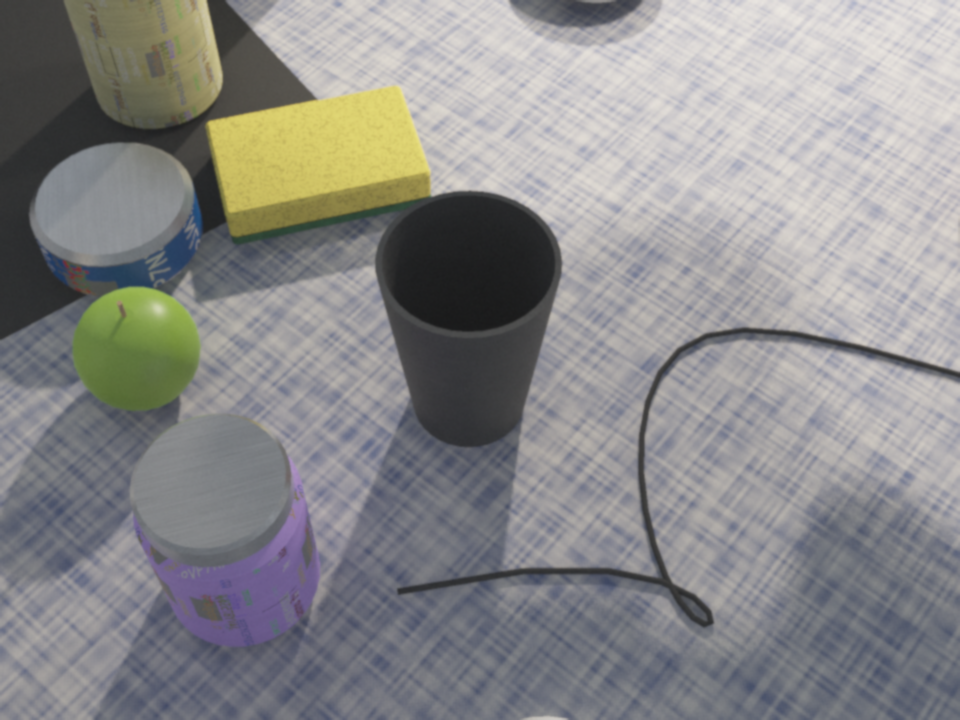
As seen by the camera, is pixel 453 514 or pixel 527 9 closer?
pixel 453 514

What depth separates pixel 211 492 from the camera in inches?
19.42

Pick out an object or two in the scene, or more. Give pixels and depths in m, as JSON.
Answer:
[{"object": "can", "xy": [117, 218], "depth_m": 0.649}]

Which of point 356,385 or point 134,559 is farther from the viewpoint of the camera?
point 356,385

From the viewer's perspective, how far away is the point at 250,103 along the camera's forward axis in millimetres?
744

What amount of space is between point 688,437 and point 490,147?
21.7 centimetres

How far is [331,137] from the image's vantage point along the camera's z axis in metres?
0.694

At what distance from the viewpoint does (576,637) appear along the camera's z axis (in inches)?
22.11

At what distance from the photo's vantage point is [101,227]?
0.645 m

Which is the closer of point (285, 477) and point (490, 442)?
point (285, 477)

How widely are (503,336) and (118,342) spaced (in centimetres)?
18.9

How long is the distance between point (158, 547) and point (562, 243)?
0.970 feet

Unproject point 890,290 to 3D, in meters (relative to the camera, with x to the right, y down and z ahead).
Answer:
(0.219, -0.037, 0.671)

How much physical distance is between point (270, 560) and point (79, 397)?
18.6cm

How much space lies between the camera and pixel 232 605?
1.690 feet

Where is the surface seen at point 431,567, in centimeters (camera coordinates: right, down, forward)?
(-2.2, 9.6, 58.0)

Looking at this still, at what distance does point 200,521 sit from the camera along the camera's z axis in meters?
0.486

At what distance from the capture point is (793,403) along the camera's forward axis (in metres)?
0.631
